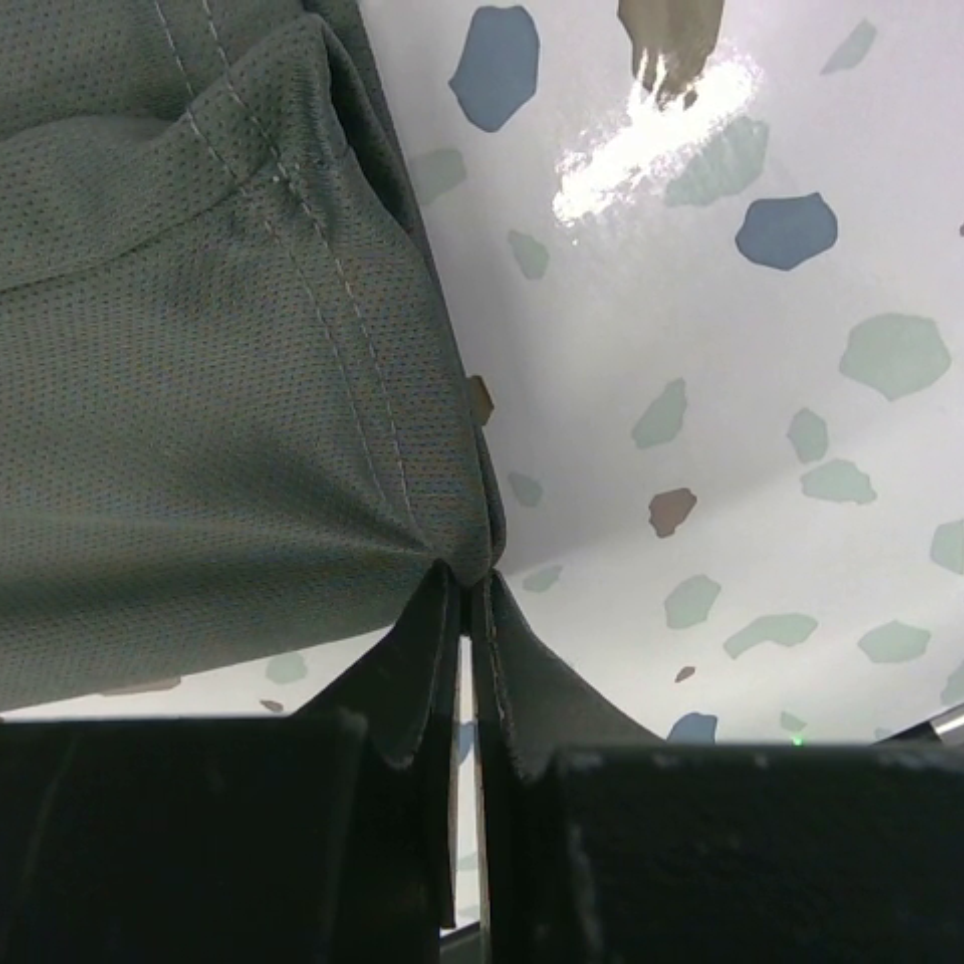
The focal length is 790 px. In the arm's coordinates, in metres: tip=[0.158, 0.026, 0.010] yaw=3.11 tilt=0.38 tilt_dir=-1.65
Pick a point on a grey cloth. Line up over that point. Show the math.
Grey cloth: pixel (147, 432)
Going straight down, the gripper lands at: (466, 574)
Error right in the image: about -0.054 m
Error up in the image: about 0.033 m
Image right, in the arm's axes = (cos(yaw), sin(yaw)) = (cos(3.11), sin(3.11)) = (-1.000, 0.032)
Image up, in the arm's axes = (-sin(yaw), cos(yaw)) = (-0.032, -1.000)
Move = error right * image right + error up * image up = -0.054 * (-1.000, 0.032) + 0.033 * (-0.032, -1.000) = (0.053, -0.035) m
Goal = tip + move = (0.158, 0.026) + (0.053, -0.035) = (0.211, -0.009) m
Distance to move = sqrt(0.053^2 + (-0.035)^2) = 0.064 m
Lined up already (within 0.02 m)? 0.064 >= 0.02, so no
